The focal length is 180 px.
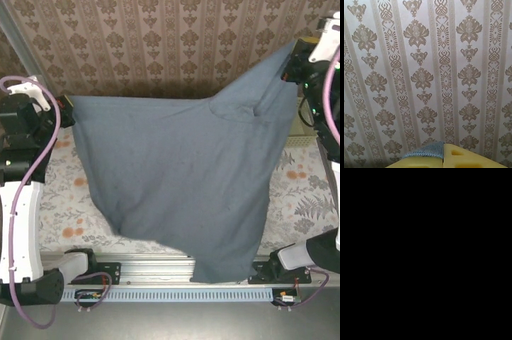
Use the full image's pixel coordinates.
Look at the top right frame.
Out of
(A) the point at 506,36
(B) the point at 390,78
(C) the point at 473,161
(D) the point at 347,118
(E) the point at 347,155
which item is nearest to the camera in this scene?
(C) the point at 473,161

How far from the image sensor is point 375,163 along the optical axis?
72.5 centimetres

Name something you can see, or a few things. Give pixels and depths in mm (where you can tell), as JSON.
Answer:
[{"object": "patterned wall", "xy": [420, 56], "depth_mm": 517}, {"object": "t-shirt", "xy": [425, 149]}]

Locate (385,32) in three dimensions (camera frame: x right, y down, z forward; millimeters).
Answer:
(-113, -136, 493)

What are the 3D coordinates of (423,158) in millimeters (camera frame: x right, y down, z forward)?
(-2, 31, 76)

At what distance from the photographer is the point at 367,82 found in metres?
0.564

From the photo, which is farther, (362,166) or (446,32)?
(362,166)

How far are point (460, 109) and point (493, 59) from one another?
191 millimetres

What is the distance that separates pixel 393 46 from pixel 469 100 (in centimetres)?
28.4

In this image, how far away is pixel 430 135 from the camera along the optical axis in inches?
25.50

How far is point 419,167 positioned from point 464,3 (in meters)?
0.453

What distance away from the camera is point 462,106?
1.923 ft

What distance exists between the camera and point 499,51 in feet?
1.638

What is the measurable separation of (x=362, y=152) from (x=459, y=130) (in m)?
0.375

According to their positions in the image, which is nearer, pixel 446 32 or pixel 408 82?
pixel 446 32

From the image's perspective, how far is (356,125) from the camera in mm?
642

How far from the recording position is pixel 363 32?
1.626 ft

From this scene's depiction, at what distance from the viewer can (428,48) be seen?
50.6 centimetres
